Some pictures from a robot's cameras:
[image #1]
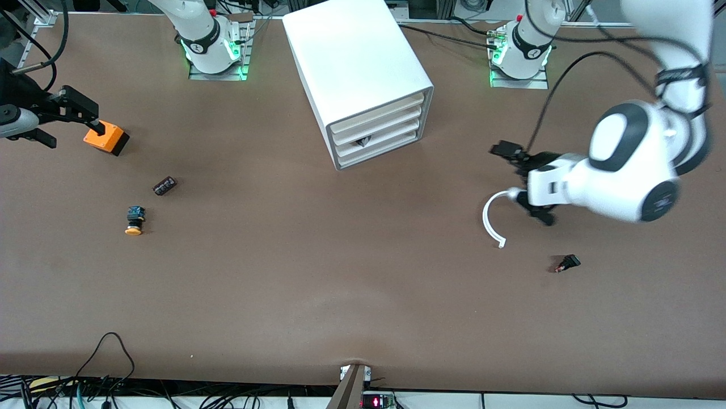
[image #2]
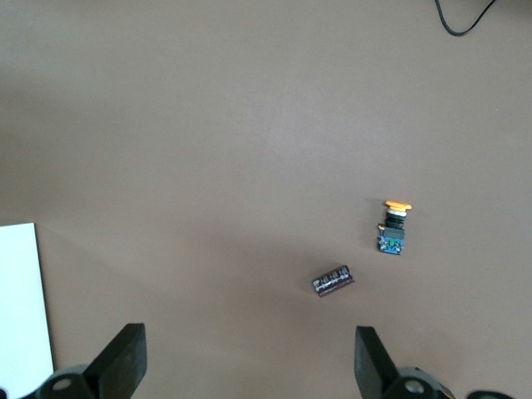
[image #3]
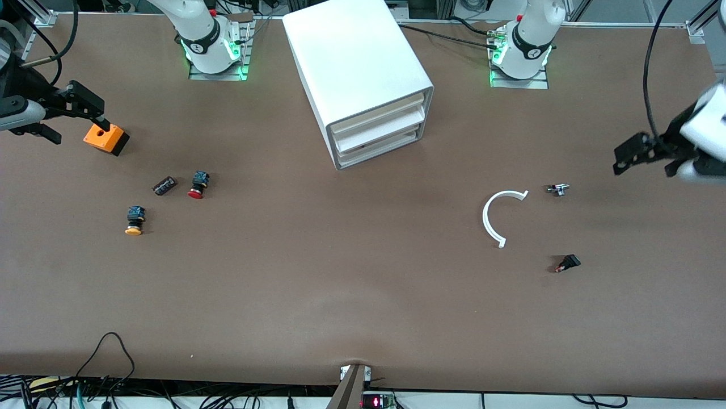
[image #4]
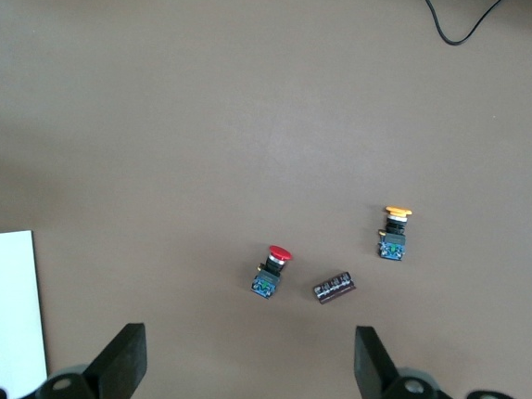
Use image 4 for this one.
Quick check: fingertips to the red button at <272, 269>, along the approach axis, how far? 0.398 m
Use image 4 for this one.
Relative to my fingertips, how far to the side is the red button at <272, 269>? 0.006 m right
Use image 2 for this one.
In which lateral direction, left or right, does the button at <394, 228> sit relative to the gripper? right
